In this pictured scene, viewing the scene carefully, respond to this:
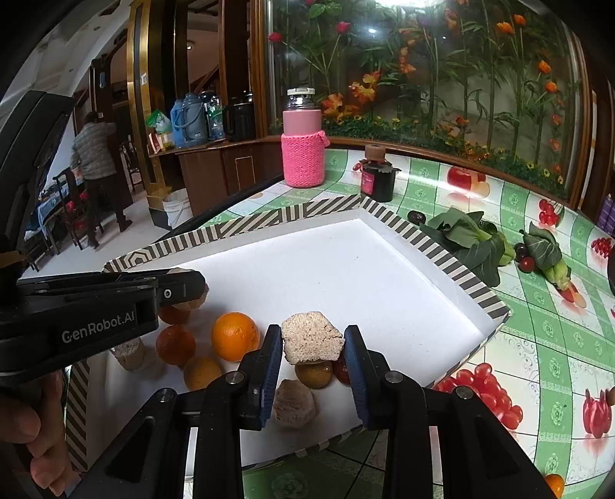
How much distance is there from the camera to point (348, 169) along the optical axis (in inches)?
18.41

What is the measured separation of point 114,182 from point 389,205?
3661 millimetres

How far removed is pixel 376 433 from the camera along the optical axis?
0.12 m

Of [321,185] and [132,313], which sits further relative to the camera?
[321,185]

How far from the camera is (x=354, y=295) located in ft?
0.67

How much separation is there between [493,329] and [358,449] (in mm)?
138

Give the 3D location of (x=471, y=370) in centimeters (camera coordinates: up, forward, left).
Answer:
(-7.4, 13.9, -12.3)

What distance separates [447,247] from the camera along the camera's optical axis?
0.795ft

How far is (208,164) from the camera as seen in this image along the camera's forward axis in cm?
122.7

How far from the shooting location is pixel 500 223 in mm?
321

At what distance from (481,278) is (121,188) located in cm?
389.8

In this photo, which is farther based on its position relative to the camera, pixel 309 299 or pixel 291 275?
pixel 291 275

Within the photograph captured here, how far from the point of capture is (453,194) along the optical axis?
372 mm

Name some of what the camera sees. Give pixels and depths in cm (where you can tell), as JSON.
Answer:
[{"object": "largest", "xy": [235, 336], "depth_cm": 14.3}, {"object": "worktop", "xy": [538, 346]}, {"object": "pale rough chunk", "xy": [311, 338], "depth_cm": 11.7}]

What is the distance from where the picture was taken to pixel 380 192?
0.36 meters

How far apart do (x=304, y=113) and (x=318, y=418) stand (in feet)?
1.36

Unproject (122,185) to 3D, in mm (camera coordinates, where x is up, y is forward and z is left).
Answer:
(1275, 2479, 2715)

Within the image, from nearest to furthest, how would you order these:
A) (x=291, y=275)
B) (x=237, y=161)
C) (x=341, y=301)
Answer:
1. (x=341, y=301)
2. (x=291, y=275)
3. (x=237, y=161)
